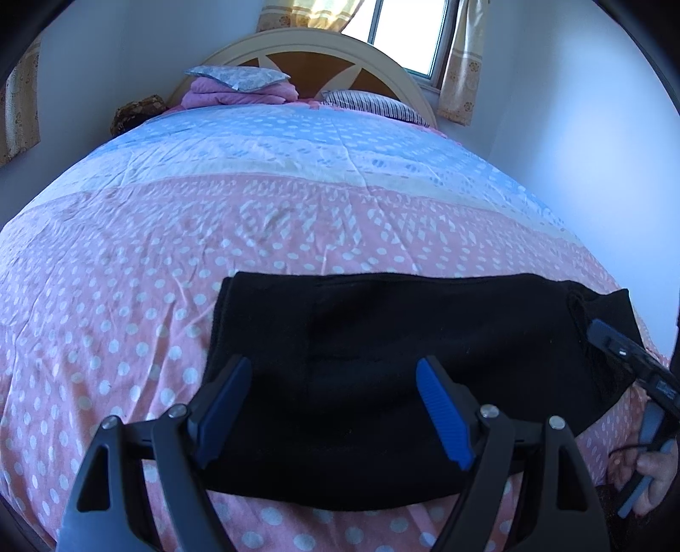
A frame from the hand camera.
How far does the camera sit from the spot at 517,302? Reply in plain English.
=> About 15.5 cm.
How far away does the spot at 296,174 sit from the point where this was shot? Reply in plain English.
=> The depth is 33.4 cm.
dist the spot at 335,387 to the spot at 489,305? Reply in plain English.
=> approx 11.7 cm
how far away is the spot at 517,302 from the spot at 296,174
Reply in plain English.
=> About 30.7 cm, straight-line.
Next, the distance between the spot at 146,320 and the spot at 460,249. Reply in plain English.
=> Around 29.2 cm, point to point.
